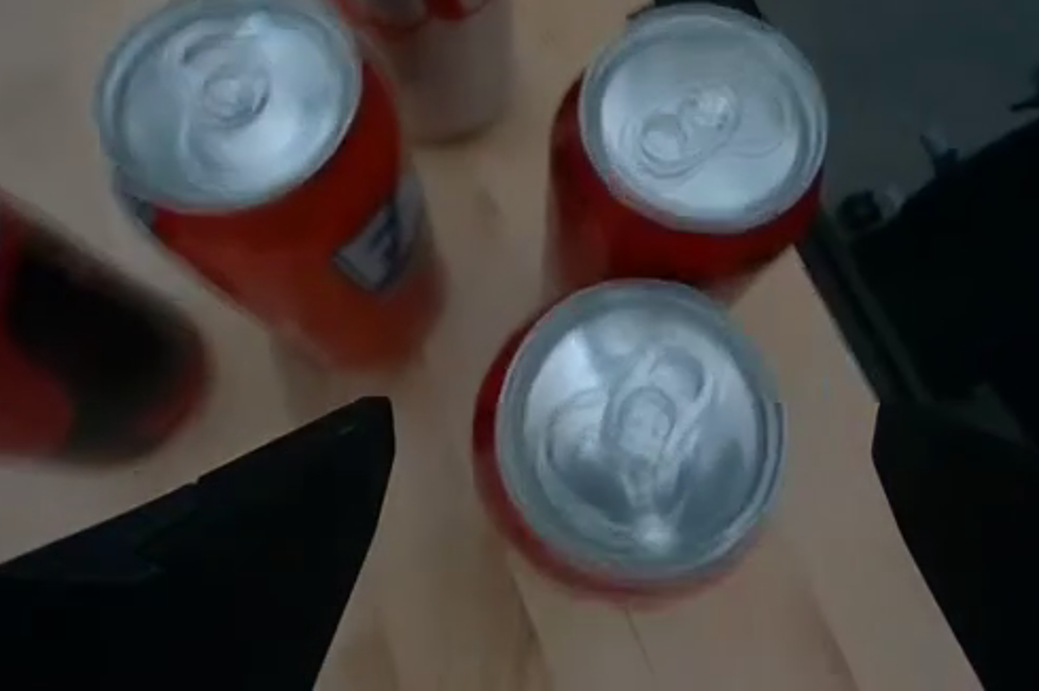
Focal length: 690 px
Input: Would the placed can near (628,427) make it through a 10cm-wide passage? Yes or no?
Output: yes
Input: Could you estimate how far the red cola can near (49,361) is from the camera in cm?
Output: roughly 16.2cm
Input: How far off is the placed can near (628,427) from the red cola can near (49,361) in cm?
Output: roughly 14.0cm
